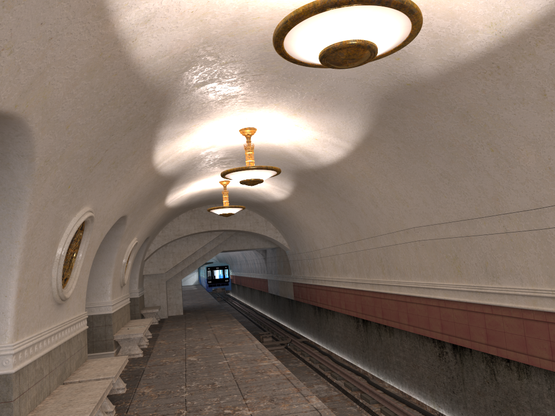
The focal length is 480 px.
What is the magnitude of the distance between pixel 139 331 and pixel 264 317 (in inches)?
574

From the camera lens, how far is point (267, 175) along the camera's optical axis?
308 inches

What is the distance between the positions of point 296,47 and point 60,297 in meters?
4.28

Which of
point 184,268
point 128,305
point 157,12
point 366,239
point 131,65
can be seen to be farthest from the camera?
point 184,268

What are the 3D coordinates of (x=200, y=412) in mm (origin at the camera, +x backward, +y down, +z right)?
(-5937, 2527, -954)

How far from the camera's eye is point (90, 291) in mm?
10089

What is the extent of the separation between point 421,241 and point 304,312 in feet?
32.1

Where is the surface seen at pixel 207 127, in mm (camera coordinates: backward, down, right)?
(-7352, -1239, -1065)

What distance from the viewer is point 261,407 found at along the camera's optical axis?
5.94 m

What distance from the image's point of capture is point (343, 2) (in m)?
2.80

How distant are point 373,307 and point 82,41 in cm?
882

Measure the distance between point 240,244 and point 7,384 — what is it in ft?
51.2

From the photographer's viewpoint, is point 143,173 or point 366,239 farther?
point 366,239

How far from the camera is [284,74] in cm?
581

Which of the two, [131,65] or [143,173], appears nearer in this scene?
[131,65]

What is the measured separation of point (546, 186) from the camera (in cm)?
508

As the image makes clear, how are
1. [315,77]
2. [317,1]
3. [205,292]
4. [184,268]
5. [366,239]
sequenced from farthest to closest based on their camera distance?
[205,292]
[184,268]
[366,239]
[315,77]
[317,1]

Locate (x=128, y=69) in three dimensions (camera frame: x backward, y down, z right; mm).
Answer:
(-4085, -1182, -1269)

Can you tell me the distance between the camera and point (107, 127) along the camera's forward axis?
4810 millimetres

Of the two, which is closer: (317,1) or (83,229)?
(317,1)

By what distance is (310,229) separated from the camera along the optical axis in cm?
1398

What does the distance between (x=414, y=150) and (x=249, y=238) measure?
1375 cm

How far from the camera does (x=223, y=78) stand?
559 cm
